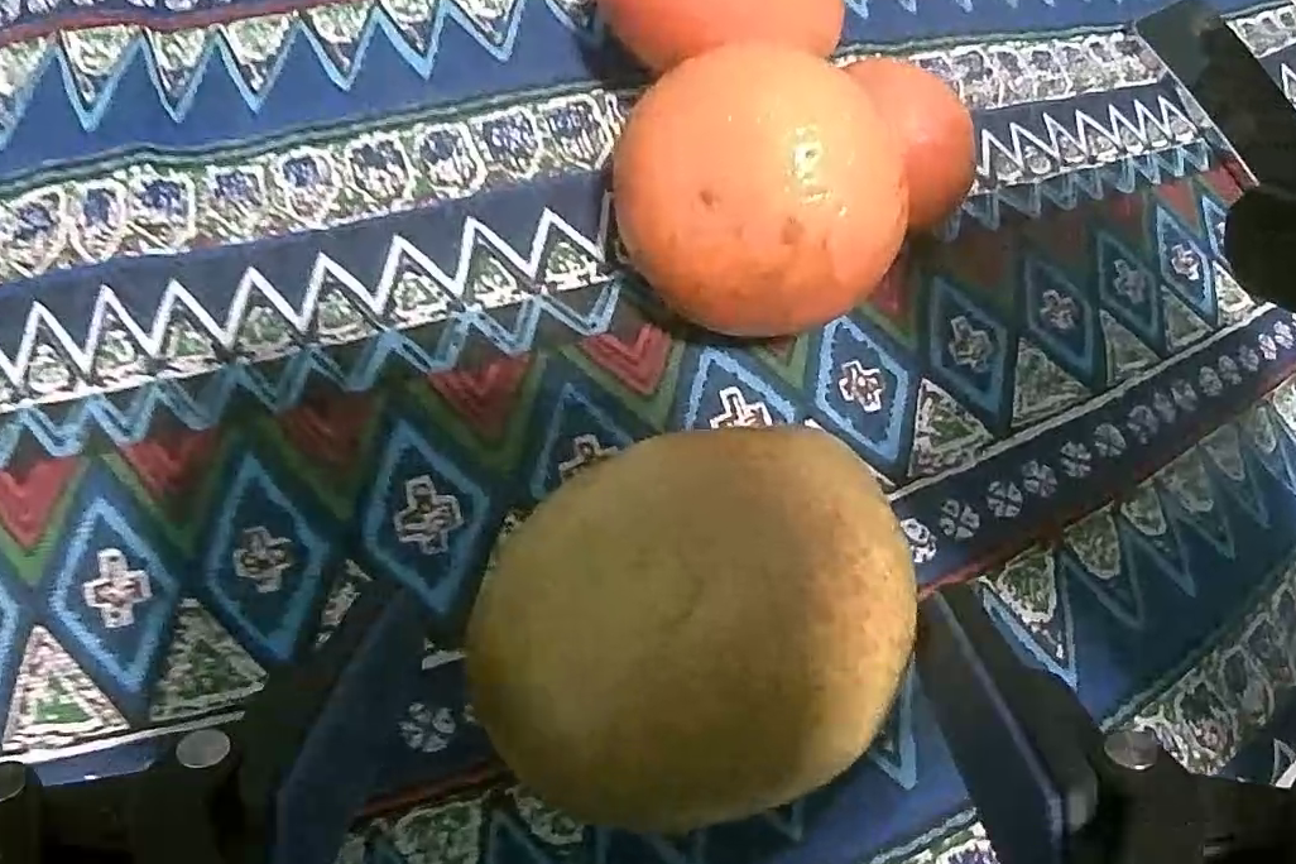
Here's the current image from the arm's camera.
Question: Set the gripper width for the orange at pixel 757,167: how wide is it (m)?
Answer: Somewhere near 0.057 meters.

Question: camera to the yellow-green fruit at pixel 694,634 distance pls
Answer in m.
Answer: 0.094 meters, roughly.

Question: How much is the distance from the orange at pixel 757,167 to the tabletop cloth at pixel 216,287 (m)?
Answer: It's about 0.119 meters.

